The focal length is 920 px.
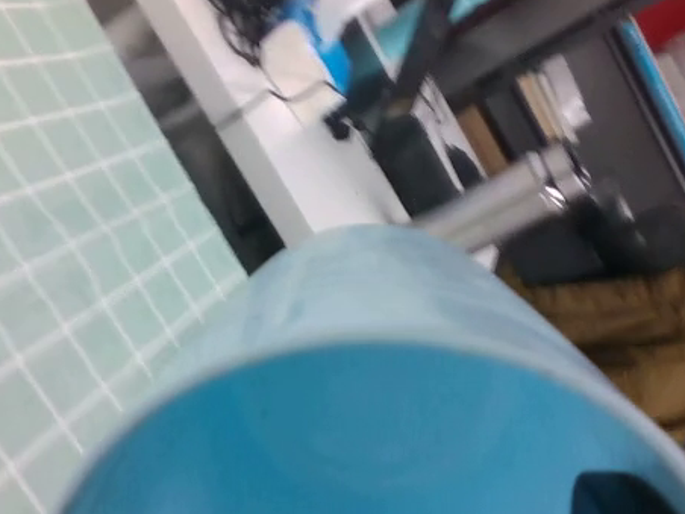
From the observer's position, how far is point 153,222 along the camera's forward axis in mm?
658

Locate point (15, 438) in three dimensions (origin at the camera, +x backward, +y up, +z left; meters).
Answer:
(-0.431, -0.087, 0.156)

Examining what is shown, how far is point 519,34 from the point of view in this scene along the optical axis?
2.585 m

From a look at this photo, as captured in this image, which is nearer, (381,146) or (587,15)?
(381,146)

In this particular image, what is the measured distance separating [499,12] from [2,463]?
238.8cm

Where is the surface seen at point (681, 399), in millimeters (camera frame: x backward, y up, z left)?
(-1861, -284, -670)

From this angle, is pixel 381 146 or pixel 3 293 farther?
pixel 381 146

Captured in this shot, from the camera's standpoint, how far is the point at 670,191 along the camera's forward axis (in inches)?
102.40

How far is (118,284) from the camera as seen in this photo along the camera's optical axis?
1.892ft

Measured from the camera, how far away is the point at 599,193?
98.64 inches

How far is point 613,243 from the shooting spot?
193.0cm

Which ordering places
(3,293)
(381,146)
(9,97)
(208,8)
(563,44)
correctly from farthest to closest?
(563,44), (381,146), (208,8), (9,97), (3,293)

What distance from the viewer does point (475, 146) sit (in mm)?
2508

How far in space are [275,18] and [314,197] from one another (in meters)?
0.203

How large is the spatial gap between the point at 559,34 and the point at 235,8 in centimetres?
171.2

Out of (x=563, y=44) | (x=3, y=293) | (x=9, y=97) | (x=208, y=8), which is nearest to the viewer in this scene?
(x=3, y=293)

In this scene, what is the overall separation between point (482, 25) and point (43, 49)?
213.8 cm

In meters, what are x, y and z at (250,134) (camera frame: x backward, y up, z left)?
(-0.912, 0.121, 0.090)

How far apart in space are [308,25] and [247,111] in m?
0.162

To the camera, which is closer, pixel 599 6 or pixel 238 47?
pixel 238 47

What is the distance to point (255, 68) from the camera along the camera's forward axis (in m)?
0.997

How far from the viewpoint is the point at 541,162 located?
1145 mm

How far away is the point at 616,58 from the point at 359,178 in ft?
5.092
